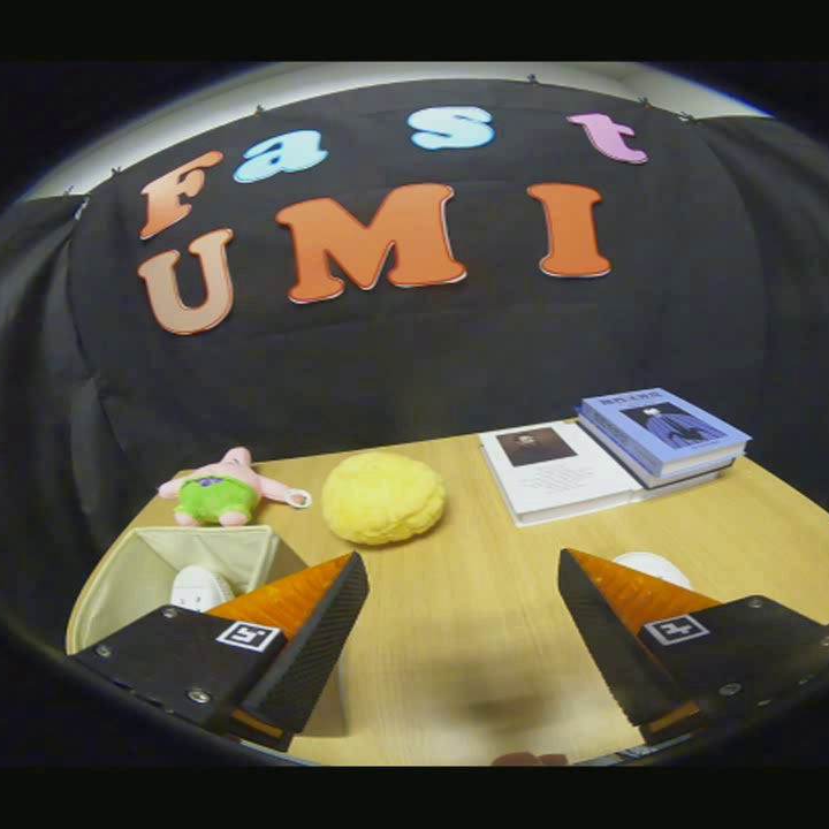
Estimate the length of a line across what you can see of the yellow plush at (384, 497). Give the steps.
Physical size ≈ 15.5 cm
Edges: (321, 497), (445, 497)
Size in pixels = 445 - 321 = 124 px
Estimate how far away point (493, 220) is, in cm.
63.6
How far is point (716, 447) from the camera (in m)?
0.442
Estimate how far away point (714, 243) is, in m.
0.665
